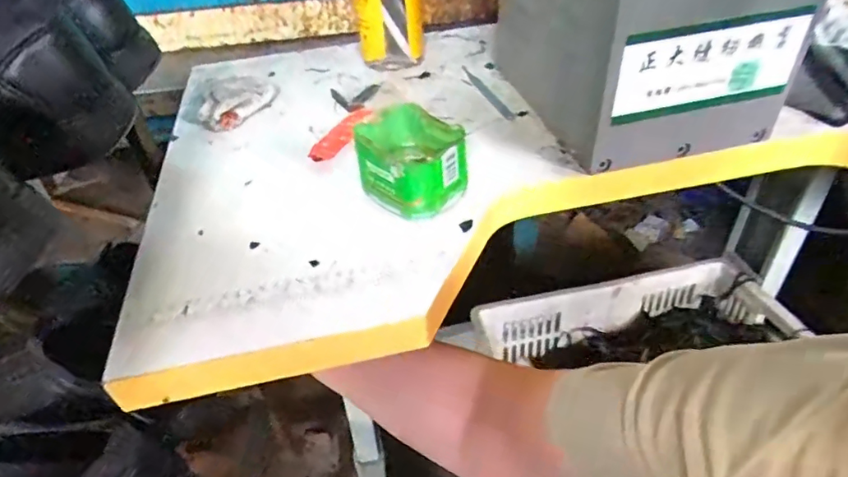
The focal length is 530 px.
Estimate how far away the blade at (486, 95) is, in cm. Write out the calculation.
Endpoints: (461, 67), (514, 120)
True span: about 8.9 cm
Span in pixels = sqrt((514 - 461)^2 + (120 - 67)^2) = 75 px
Distance = focal length * true span / span in pixels = 530 * 8.9 / 75 = 62.9 cm
